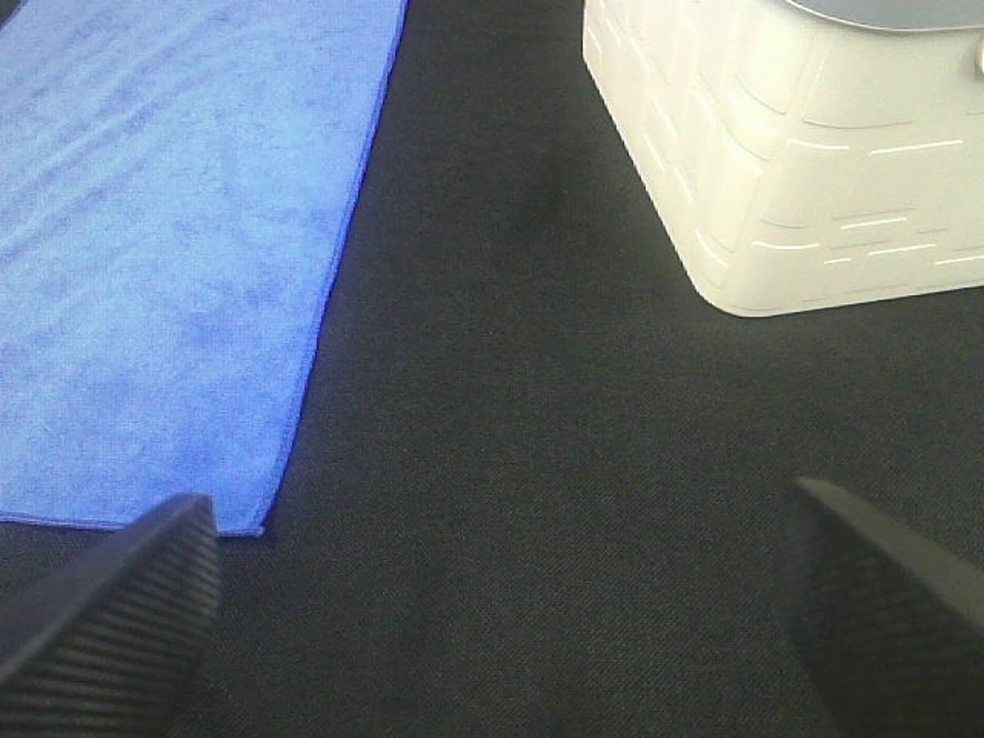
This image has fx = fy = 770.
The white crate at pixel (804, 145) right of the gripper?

yep

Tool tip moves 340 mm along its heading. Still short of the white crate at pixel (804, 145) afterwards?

nope

